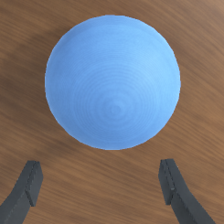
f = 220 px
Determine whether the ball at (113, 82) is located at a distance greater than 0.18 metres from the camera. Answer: no
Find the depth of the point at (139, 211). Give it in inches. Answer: Approximately 8.3 inches.
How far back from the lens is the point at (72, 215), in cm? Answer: The point at (72, 215) sits about 21.0 centimetres away.
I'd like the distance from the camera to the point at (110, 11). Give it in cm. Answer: 13.2 centimetres or so.
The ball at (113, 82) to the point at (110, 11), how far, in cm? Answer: Close to 7.4 centimetres.
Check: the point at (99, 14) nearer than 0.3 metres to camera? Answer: yes
